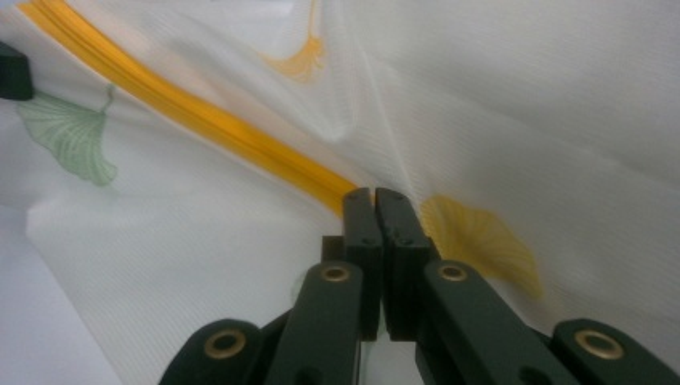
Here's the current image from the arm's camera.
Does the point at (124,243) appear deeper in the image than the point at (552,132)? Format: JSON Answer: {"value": true}
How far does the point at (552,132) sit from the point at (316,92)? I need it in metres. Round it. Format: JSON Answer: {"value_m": 0.08}
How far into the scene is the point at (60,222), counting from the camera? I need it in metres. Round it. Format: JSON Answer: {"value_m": 0.15}
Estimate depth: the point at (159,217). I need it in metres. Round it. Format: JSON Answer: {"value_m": 0.15}
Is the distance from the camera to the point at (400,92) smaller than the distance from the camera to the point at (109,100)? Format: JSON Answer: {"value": true}
